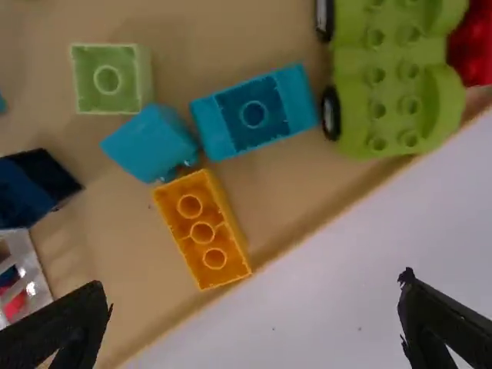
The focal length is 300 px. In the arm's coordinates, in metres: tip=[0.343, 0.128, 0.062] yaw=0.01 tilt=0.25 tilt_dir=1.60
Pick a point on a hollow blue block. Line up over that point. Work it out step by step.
Hollow blue block: at (154, 144)
Spot straight below the gripper: (254, 214)
Error right in the image ≈ -0.048 m
Error up in the image ≈ 0.044 m
Image right, in the arm's axes = (cos(yaw), sin(yaw)) = (cos(0.01), sin(0.01)) = (1.000, 0.010)
Image up, in the arm's axes = (-sin(yaw), cos(yaw)) = (-0.010, 1.000)
Move = error right × image right + error up × image up = -0.048 × (1.000, 0.010) + 0.044 × (-0.010, 1.000) = (-0.048, 0.044) m
New position = tip + move = (0.343, 0.128) + (-0.048, 0.044) = (0.295, 0.172) m
Length of the move = √((-0.048)² + 0.044²) = 0.065 m
Lined up to begin with (within 0.02 m)? 0.065 ≥ 0.02, so no
